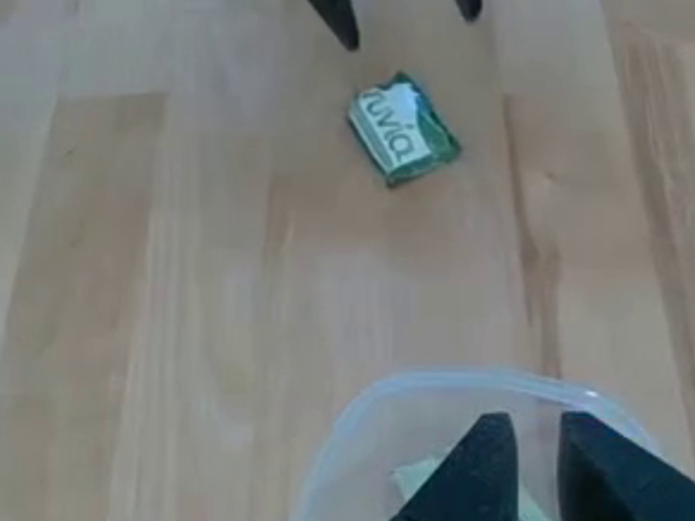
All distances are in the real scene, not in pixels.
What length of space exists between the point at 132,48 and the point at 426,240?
0.17 metres

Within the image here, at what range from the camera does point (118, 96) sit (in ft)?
1.15

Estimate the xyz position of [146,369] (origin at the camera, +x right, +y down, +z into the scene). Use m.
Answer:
(-0.069, 0.038, 0.279)

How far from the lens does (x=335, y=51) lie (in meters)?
0.34

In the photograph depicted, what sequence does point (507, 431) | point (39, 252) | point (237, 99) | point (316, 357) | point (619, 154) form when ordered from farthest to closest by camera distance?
point (237, 99) > point (39, 252) > point (619, 154) > point (316, 357) > point (507, 431)

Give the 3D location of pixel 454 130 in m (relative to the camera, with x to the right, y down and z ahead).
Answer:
(0.044, -0.052, 0.310)

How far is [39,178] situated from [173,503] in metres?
0.15

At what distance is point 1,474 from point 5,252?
89 mm

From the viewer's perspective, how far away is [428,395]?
0.26 metres

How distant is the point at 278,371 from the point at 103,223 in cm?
9.8

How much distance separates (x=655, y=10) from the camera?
1.067 feet

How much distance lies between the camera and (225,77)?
345 millimetres

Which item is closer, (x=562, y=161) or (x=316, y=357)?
(x=316, y=357)

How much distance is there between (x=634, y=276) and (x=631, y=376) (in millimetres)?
38

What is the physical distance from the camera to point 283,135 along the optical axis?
0.32m

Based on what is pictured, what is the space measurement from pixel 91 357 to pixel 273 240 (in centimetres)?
7.6

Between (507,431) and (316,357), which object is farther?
(316,357)

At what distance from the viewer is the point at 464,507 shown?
0.07 metres

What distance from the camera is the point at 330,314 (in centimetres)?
27.7

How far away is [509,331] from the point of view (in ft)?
0.86

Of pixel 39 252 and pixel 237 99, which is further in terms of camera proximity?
pixel 237 99

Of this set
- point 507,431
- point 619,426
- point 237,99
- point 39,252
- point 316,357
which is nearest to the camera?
point 507,431

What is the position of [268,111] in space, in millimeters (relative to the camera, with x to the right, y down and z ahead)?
(-31, -61, 331)
